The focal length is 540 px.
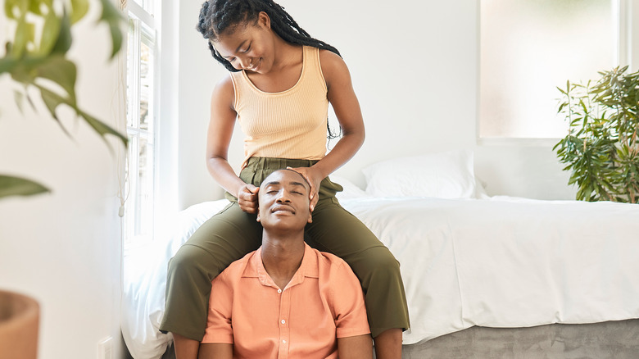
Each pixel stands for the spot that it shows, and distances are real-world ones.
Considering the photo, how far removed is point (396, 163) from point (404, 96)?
55 cm

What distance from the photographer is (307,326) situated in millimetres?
1440

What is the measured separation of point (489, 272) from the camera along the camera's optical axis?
1.76m

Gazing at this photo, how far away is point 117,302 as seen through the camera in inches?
62.4

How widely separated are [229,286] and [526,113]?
10.2 ft

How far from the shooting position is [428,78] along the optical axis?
12.3ft

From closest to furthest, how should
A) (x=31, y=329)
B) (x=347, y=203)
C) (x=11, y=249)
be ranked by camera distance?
(x=31, y=329)
(x=11, y=249)
(x=347, y=203)

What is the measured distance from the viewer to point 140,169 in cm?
244

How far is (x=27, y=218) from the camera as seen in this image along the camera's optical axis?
3.57 feet

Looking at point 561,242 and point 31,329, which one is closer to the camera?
point 31,329

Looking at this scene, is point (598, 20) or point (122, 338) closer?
point (122, 338)

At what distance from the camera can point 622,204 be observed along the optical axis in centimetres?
213

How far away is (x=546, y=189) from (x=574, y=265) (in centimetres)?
222

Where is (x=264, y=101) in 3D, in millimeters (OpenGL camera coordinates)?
(-180, 255, -1761)

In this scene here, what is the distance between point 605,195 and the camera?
3486 mm

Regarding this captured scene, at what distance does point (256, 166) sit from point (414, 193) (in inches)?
67.6

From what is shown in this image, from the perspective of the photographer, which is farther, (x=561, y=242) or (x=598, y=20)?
(x=598, y=20)

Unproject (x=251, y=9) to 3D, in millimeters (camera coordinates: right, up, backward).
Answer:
(-207, 521, -1655)

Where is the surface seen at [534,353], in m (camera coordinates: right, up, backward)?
(0.70, -0.56, -1.75)

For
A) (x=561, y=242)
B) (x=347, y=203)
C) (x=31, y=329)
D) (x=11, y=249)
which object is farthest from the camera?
(x=347, y=203)

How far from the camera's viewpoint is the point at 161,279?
162cm

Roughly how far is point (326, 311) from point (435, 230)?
55 centimetres

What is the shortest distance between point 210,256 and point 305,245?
0.89ft
